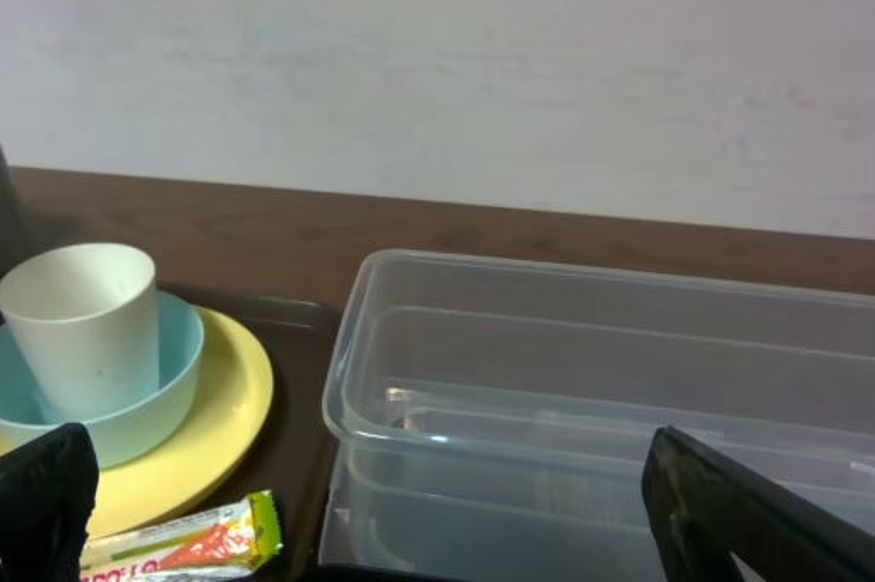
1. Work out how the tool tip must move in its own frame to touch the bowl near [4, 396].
18.7 centimetres to the left, then 10.7 centimetres down, then 16.0 centimetres forward
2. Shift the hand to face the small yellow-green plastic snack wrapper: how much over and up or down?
6.5 centimetres to the left, then 13.7 centimetres down
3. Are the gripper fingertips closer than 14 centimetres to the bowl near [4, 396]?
nope
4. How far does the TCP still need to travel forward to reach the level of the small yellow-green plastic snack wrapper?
approx. 9.7 centimetres
